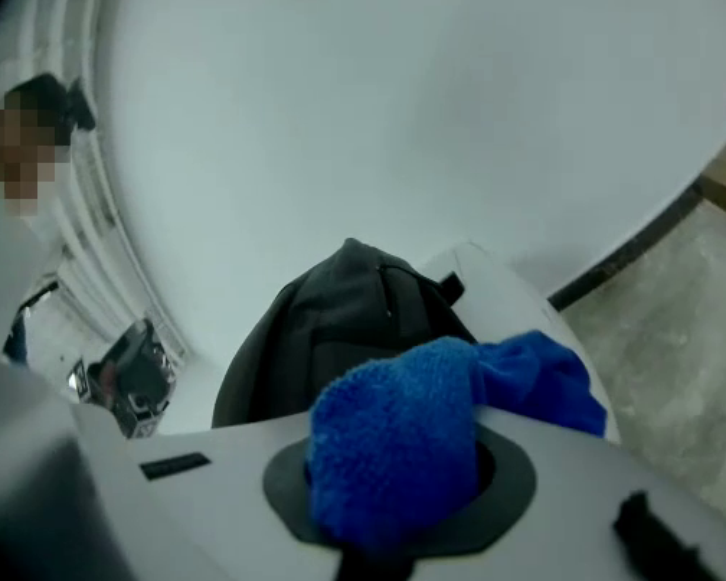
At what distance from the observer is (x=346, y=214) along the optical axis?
0.645m

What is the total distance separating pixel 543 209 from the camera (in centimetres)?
42.2

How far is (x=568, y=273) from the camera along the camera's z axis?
0.497 m

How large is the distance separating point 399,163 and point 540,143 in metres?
0.345

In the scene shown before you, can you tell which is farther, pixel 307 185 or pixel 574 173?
pixel 307 185

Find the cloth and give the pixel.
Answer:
[408,462]

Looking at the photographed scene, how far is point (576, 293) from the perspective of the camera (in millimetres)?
537

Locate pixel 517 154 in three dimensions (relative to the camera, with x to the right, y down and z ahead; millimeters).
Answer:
(345, -320, 373)

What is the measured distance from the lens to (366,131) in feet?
1.531

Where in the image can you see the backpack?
(327, 329)

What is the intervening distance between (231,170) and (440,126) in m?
0.711

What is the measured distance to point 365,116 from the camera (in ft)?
1.450

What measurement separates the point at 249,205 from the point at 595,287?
1289mm

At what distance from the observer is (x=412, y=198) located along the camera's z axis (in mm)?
537

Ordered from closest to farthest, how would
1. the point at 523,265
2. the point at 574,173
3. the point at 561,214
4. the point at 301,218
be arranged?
the point at 574,173, the point at 561,214, the point at 523,265, the point at 301,218

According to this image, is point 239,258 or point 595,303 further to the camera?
point 239,258

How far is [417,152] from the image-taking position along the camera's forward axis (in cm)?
45.7

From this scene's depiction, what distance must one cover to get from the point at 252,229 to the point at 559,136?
1.038 meters

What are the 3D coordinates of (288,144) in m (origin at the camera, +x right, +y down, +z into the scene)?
(-0.226, -0.415, 0.559)
